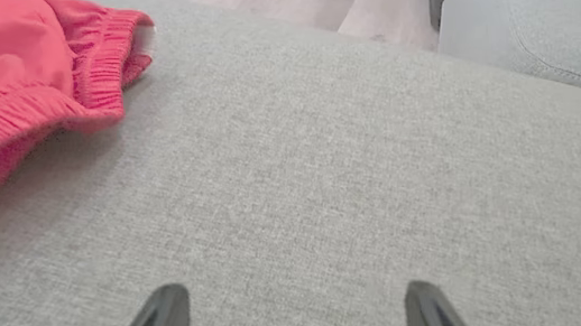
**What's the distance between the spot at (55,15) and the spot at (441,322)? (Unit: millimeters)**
About 263 millimeters

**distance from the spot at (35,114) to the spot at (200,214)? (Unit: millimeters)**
About 66 millimeters

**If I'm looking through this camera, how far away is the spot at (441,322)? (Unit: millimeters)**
About 88 millimeters

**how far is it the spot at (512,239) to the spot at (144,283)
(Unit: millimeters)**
About 143 millimeters

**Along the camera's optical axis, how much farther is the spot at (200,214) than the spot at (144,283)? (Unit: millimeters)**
About 31 millimeters

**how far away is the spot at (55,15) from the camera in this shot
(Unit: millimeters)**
About 287 millimeters

